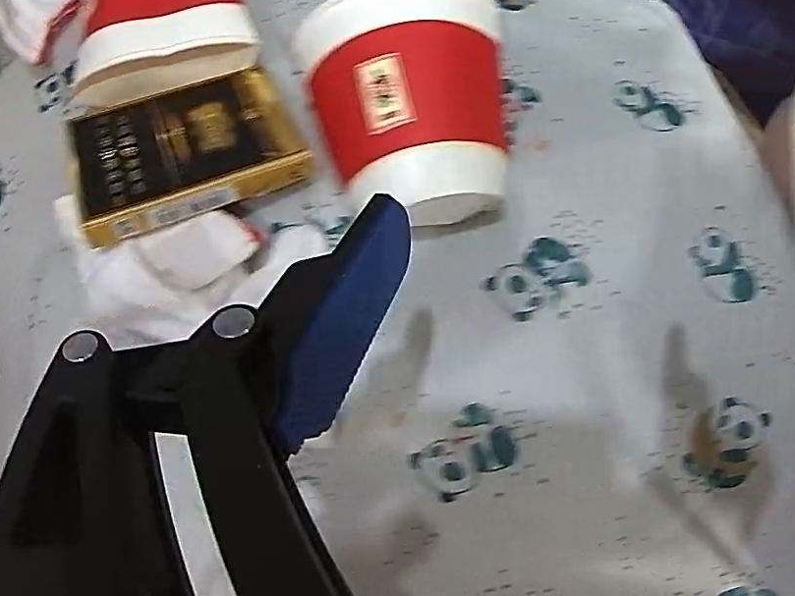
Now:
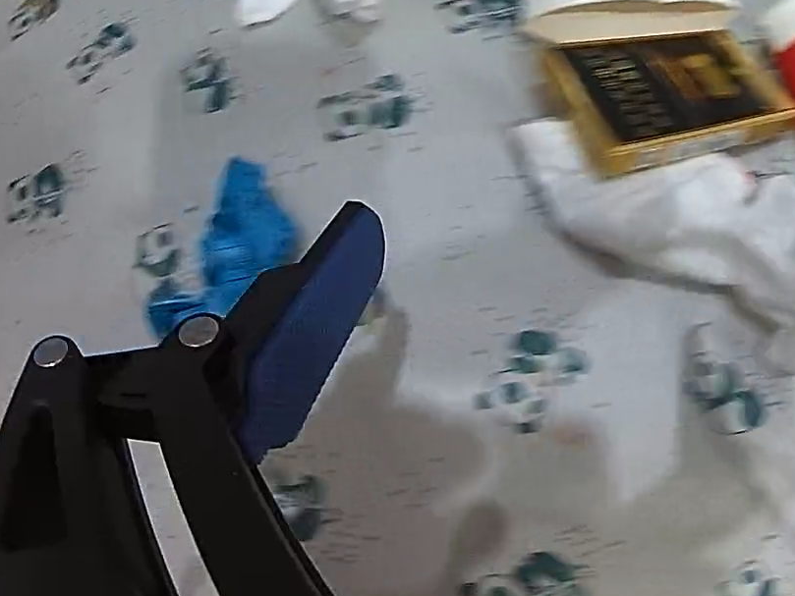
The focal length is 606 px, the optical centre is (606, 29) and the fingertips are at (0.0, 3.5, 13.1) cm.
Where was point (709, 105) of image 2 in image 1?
[196, 161]
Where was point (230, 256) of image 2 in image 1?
out of view
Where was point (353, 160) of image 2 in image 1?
out of view
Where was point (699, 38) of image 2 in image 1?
[227, 81]
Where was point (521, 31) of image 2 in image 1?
[75, 104]
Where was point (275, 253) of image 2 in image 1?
out of view
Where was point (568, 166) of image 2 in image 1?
[79, 239]
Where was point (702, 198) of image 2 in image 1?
[183, 265]
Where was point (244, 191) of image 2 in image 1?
out of view
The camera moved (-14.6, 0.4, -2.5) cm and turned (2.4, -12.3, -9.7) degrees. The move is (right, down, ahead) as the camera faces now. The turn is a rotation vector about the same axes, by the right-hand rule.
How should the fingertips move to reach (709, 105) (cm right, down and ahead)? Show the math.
In image 1: (196, 161)
Lens distortion: too large to triangulate
Depth by eye ≈ 21.9 cm
Right of the camera = (x - centre x) · depth / focal length = (709 - 606) · 21.9 / 606 = 3.7 cm
Down from the camera = (y - centre y) · depth / focal length = (105 - 29) · 21.9 / 606 = 2.7 cm
From the fingertips = (right, down, depth) - fingertips = (3.7, 2.7, 21.9) - (0.0, 3.5, 13.1) = (3.7, -0.8, 8.8) cm
Between the fingers? no
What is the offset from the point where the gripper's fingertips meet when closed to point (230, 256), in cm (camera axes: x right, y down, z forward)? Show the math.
In image 1: out of view, so can't triangulate
Depth by eye ≈ 14.6 cm
Right of the camera ≈ -11.2 cm
Down from the camera ≈ 6.8 cm
From the fingertips = (right, down, depth) - fingertips = (-11.2, 6.8, 14.6) - (0.0, 3.5, 13.1) = (-11.2, 3.3, 1.5) cm
Between the fingers? no
